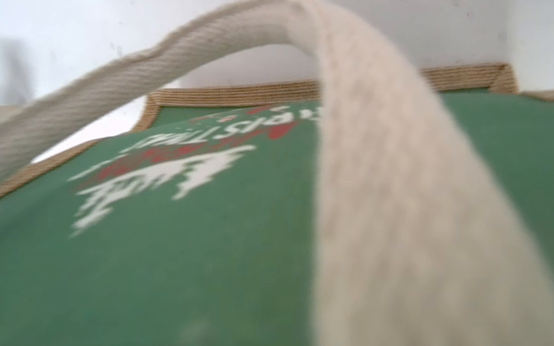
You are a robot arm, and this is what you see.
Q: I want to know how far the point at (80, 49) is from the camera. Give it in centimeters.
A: approximately 33.5 centimeters
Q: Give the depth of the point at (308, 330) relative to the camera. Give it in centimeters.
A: approximately 7.1 centimeters
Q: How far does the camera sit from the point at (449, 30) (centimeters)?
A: approximately 19.3 centimeters
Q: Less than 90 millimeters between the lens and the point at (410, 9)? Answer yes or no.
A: no
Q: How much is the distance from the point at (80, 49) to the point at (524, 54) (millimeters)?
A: approximately 373 millimeters
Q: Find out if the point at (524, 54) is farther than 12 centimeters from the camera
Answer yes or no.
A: yes
